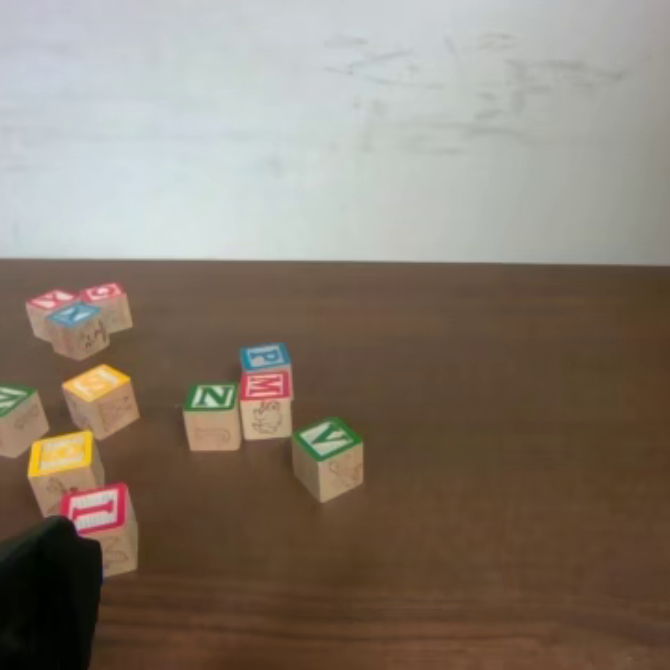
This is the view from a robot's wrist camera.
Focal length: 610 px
Which way should someone move the blue-lettered cube at <79, 337> so it appears centred left-to-right in the photo, with the camera unchanged?
right
Is the gripper opening of 6.8 cm wide enough to fit around the blue-lettered cube at <79, 337>? Yes or no?
yes
Must the ladybug-marked cube at <4, 417> go left or right to be in the horizontal centre of the picture?
right
